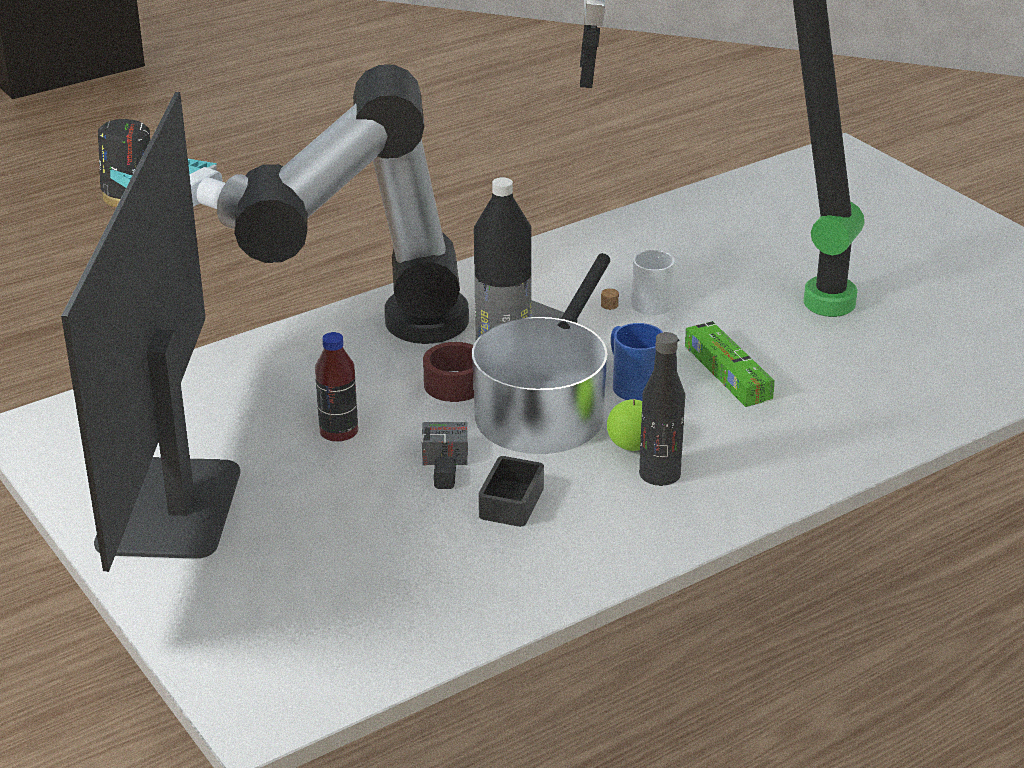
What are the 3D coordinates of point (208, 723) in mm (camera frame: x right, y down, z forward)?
(-368, 412, 2220)

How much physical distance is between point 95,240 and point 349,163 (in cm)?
242.6

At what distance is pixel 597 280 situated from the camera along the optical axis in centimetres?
285.0

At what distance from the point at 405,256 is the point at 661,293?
1.405 ft

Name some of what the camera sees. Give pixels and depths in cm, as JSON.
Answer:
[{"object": "tray", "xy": [511, 491], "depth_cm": 260.2}, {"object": "bottle", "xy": [662, 417], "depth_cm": 255.2}]

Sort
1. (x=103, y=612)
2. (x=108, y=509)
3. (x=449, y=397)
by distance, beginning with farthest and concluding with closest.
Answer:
1. (x=449, y=397)
2. (x=103, y=612)
3. (x=108, y=509)

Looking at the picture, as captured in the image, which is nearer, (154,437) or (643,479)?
(154,437)

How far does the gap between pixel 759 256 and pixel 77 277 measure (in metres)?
2.26

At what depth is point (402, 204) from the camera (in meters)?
2.82

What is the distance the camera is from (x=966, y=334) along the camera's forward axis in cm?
295.5

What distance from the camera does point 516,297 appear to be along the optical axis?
2795 mm

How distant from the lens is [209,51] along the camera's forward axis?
6.02 m

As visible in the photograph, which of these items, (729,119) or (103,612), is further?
(729,119)

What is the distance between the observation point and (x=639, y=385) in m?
2.78

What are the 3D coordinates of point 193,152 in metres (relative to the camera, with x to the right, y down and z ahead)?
(-0.941, -0.684, 5.403)

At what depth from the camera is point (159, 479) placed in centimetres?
261.7

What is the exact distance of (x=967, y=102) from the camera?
5.67 meters

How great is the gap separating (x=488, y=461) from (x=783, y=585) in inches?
49.68
